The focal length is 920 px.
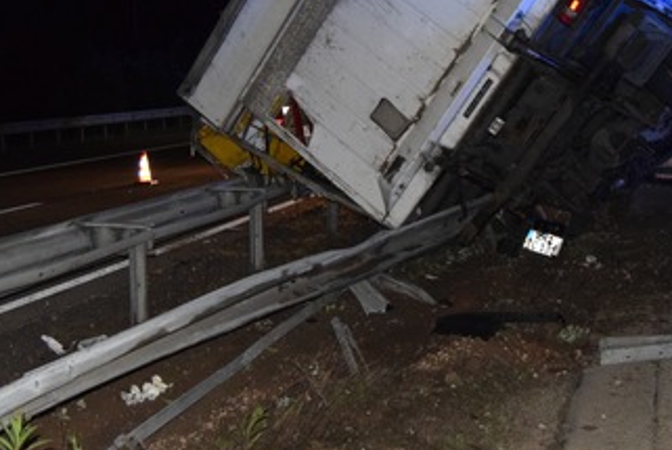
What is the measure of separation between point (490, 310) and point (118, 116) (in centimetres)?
2063

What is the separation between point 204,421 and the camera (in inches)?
197

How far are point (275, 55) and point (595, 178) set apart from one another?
2565 millimetres

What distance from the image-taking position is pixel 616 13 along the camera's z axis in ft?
20.4

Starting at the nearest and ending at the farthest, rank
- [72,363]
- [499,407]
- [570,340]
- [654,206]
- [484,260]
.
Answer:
[72,363] → [499,407] → [570,340] → [484,260] → [654,206]

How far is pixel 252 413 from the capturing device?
16.0 feet

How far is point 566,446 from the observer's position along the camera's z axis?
14.5 ft

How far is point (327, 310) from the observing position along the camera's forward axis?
692 centimetres

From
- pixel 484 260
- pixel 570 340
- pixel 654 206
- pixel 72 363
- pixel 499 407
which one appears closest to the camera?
pixel 72 363

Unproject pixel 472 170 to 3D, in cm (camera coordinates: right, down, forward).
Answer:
(97, -39, 646)

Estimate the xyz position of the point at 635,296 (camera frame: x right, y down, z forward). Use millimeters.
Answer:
(2314, 548, 7052)

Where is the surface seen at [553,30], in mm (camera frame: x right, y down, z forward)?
(1470, -1313, 6051)

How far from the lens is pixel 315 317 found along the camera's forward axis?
22.3 ft

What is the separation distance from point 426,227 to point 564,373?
1662 mm

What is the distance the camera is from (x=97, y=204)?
482 inches

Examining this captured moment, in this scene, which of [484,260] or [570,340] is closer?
[570,340]

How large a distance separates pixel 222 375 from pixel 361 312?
194 centimetres

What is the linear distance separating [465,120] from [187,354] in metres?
2.44

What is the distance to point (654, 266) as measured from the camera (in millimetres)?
7859

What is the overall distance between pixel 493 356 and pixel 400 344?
0.77 m

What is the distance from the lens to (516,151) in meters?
6.50

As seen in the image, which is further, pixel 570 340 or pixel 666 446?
pixel 570 340
